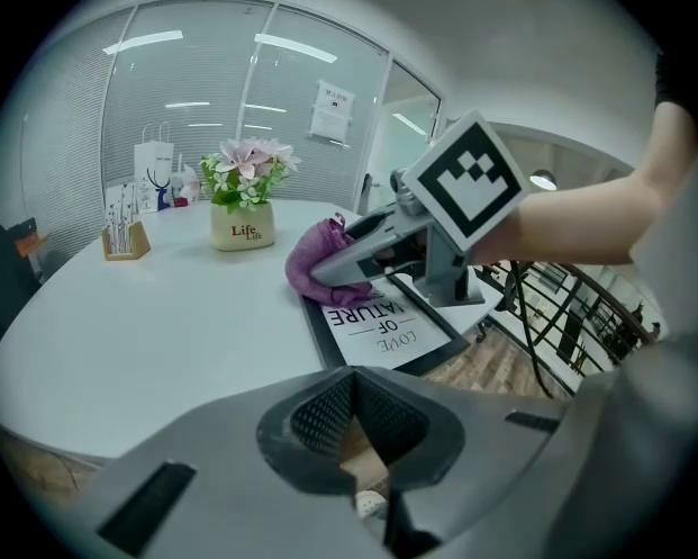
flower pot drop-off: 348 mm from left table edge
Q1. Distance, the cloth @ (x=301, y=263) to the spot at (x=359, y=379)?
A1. 122 millimeters

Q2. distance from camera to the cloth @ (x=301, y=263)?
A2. 172 millimeters

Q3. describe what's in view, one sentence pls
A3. A hand-held gripper with a square black-and-white marker holds a purple cloth over a framed print on a white table, with a flower pot and a few other items behind and another gripper's jaws in the foreground.

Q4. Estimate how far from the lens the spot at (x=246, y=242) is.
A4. 268 millimeters

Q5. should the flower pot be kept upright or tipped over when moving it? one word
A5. Upright

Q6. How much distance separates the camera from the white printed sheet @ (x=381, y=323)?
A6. 175 millimeters

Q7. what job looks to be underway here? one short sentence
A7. It looks like a framed print is being wiped with a cloth.

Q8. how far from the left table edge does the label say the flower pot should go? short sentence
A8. The label says 348 mm from the left table edge.

